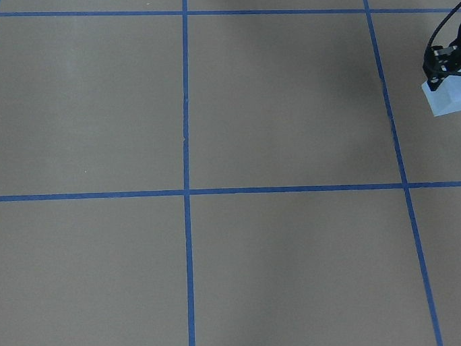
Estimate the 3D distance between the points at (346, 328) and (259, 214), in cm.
22.8
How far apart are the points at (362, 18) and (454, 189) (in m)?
0.41
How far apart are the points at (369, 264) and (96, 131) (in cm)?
54.4
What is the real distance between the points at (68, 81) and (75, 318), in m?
0.44
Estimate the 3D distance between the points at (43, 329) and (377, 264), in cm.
55.6
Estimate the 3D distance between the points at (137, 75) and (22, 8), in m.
0.29
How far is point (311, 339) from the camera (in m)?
0.75
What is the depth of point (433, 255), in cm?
81.0
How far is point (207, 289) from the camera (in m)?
0.77
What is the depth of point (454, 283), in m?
0.79
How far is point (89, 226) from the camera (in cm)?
80.1
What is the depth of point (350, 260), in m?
0.80
